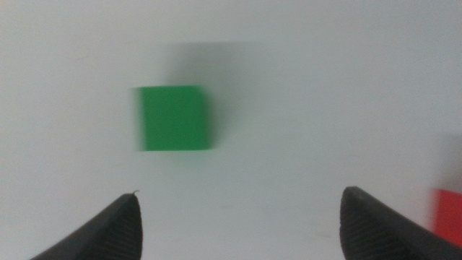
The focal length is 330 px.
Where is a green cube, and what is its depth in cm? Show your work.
Position in the image: (175, 118)
Edge pixels: (175, 86), (177, 150)
Size in pixels = sqrt((177 - 175)^2 + (150 - 86)^2) = 64 px
Actual size: about 4.7 cm
Distance = focal length * actual size / size in pixels = 330 * 4.7 / 64 = 24.2 cm
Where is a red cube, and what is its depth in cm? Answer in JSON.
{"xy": [447, 216], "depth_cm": 26.1}
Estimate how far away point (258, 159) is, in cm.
28.5
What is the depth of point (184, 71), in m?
0.294
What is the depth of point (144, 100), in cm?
24.1
